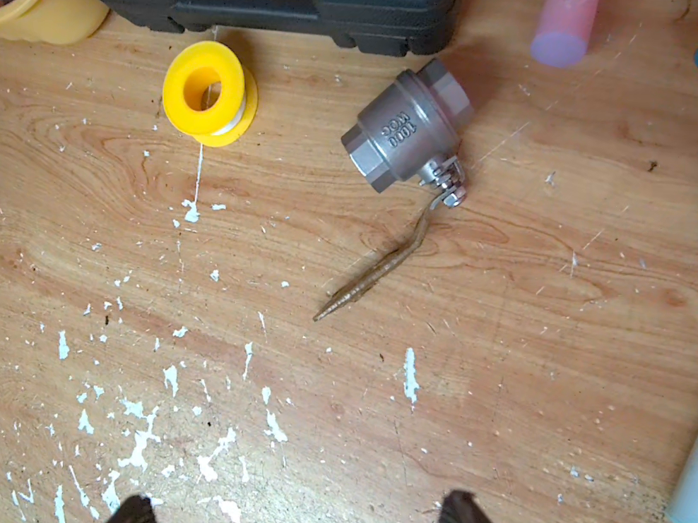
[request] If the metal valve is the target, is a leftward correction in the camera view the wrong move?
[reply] yes
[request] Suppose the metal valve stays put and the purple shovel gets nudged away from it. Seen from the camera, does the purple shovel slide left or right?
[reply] right
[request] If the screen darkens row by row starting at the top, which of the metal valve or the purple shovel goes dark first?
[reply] the purple shovel
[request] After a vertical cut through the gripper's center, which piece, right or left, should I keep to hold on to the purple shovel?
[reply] right
